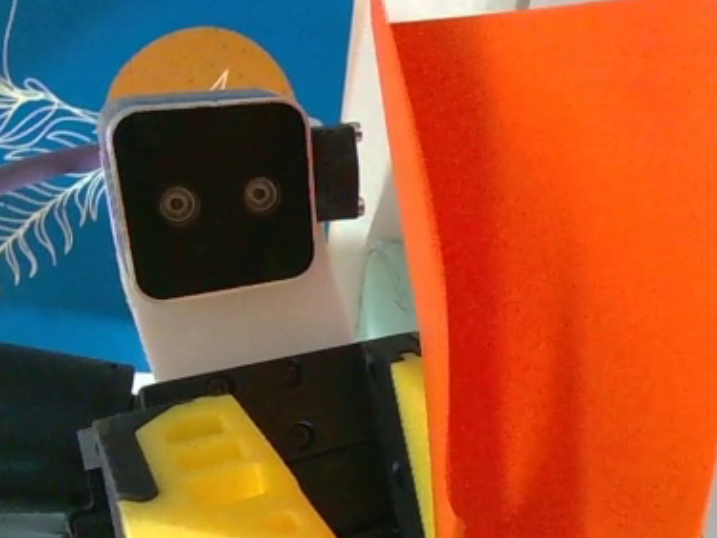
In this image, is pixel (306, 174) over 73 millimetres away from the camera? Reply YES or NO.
YES
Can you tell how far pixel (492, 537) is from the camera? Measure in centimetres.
11.4 centimetres
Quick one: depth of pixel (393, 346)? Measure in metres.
0.175 metres
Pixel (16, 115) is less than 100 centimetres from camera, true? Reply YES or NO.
YES
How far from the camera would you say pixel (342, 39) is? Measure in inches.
25.4 inches
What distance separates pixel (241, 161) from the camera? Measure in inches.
6.7 inches
